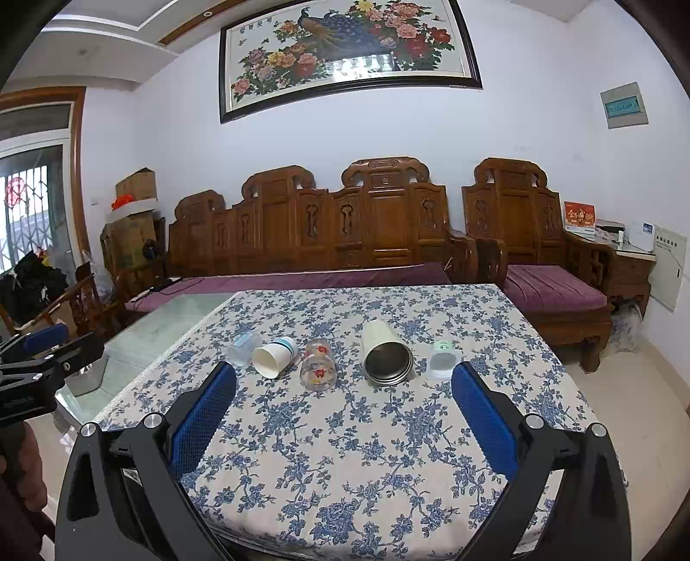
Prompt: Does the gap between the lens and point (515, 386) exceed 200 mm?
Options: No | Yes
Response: Yes

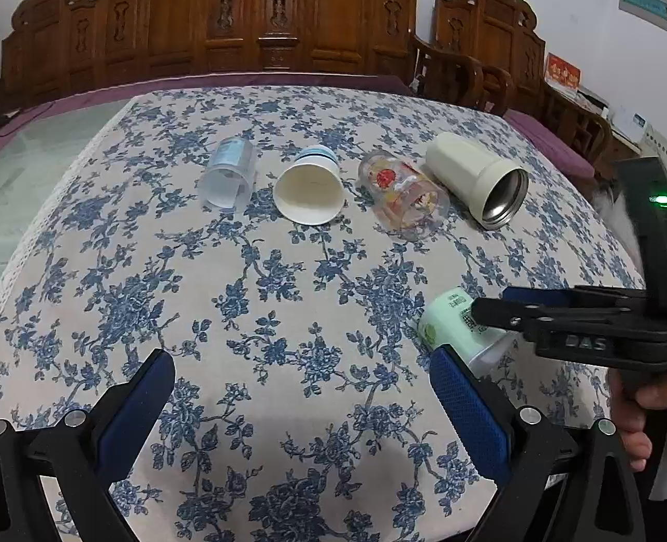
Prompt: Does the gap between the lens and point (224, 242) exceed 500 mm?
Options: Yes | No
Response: No

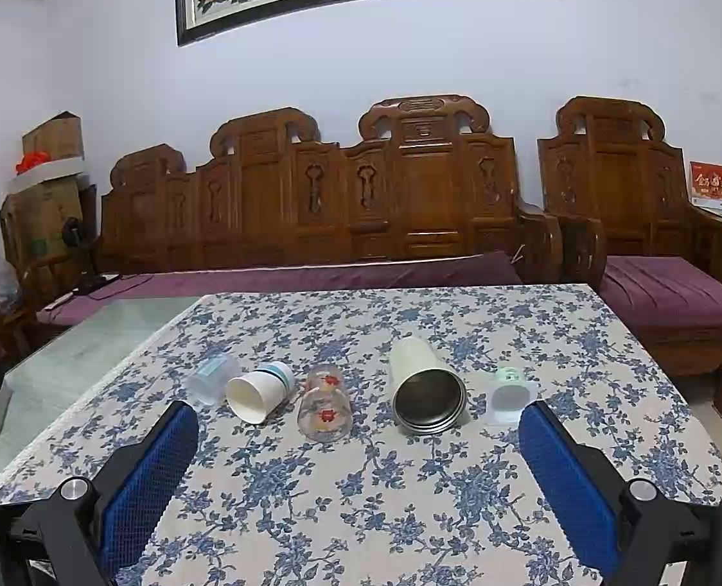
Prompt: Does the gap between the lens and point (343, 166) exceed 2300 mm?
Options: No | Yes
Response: No

